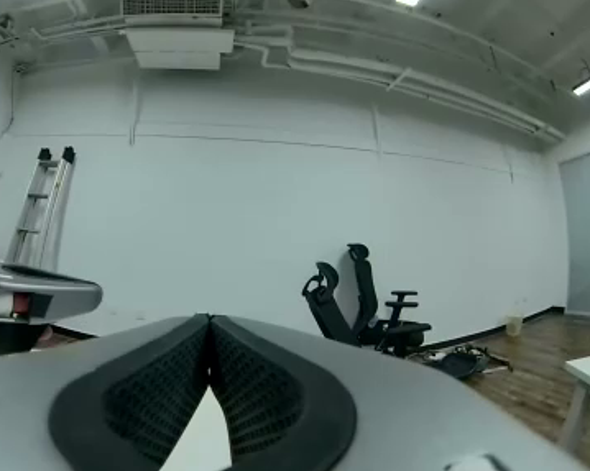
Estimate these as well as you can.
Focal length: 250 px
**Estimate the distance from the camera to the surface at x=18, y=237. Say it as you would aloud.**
two hundred seven centimetres

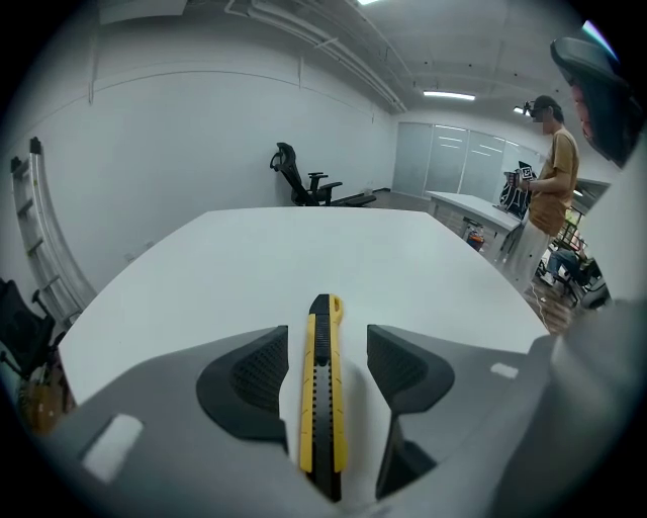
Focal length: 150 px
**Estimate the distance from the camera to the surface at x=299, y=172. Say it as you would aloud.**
three hundred twenty centimetres

